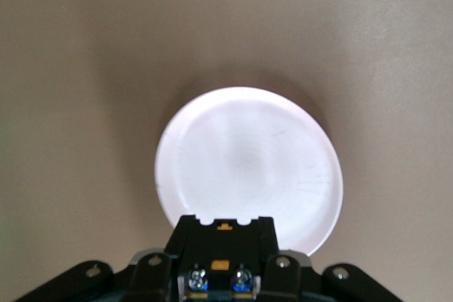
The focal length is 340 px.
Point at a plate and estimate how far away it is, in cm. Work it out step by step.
Position in the image: (244, 156)
Edge pixels: (158, 144), (342, 184)
Span in the image = sqrt((342 - 158)**2 + (184 - 144)**2) = 188 px
Actual span ~ 18.1 cm
Distance from the camera = focal length * actual span / span in the image = 340 * 18.1 / 188 = 32.7 cm
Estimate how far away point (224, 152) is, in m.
0.334
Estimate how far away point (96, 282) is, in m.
0.105
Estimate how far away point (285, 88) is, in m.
0.313
